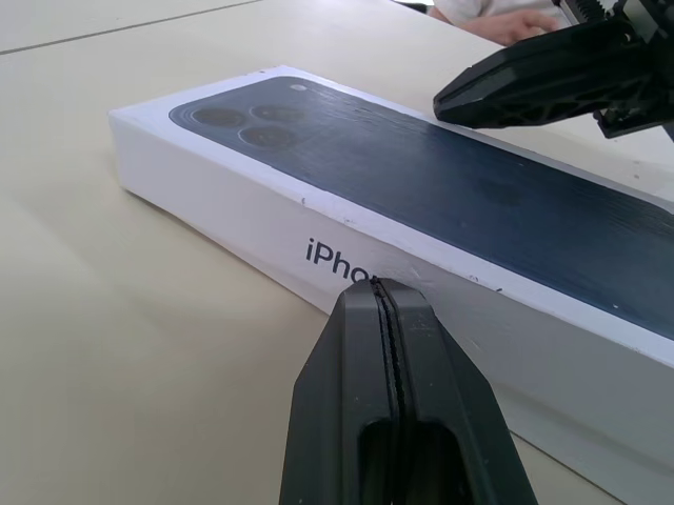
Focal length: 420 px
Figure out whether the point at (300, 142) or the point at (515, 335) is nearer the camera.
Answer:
the point at (515, 335)
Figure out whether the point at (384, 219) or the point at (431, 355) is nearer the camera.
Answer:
the point at (431, 355)
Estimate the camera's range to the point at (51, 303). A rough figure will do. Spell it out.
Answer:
ten centimetres
